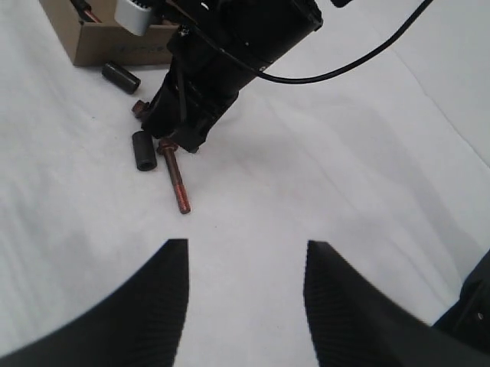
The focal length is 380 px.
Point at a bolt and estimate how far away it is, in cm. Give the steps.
Location: (167, 148)
Opposite edges: (163, 138), (191, 209)
Span in pixels = √((191 - 163)² + (209 - 138)²) = 76 px
Real span ≈ 7.3 cm
Depth = focal length · real span / span in pixels = 380 · 7.3 / 76 = 36.5 cm
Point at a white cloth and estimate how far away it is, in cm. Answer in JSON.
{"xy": [364, 160], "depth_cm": 52.2}
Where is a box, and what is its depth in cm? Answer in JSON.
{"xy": [90, 43], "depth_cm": 35.2}
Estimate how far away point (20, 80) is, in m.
0.331
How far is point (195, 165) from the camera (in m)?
0.373
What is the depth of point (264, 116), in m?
0.470
